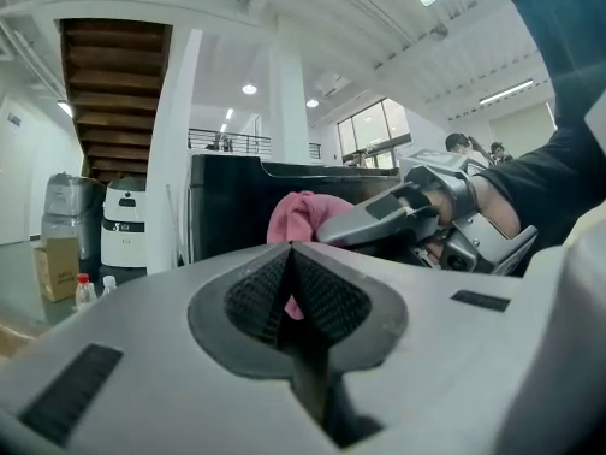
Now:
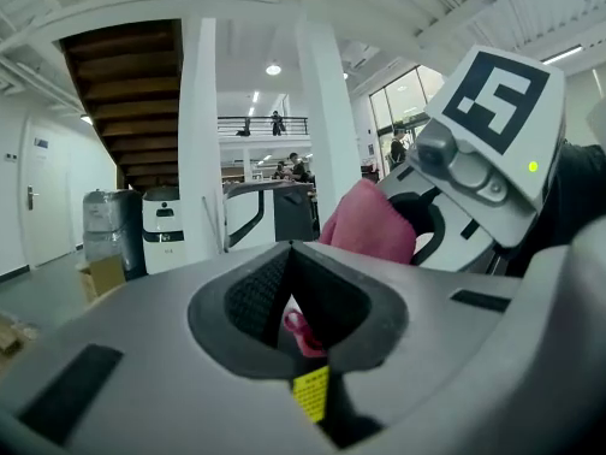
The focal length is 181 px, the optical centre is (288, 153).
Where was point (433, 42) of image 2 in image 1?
[391, 75]
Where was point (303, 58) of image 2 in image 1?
[272, 75]
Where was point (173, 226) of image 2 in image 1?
[134, 217]
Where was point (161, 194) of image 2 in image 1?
[126, 185]
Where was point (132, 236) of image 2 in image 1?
[91, 225]
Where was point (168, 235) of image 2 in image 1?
[128, 225]
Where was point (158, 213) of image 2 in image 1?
[120, 202]
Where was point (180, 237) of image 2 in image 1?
[141, 229]
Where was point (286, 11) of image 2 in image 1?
[264, 35]
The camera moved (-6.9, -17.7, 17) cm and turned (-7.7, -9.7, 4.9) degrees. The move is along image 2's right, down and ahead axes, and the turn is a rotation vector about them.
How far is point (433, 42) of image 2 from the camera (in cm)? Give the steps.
Same point in image 1: (391, 75)
Lens distortion: too large to triangulate
Depth ≈ 159.1 cm
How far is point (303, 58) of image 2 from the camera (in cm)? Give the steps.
Same point in image 1: (272, 75)
Lens distortion: too large to triangulate
Depth ≈ 128.9 cm
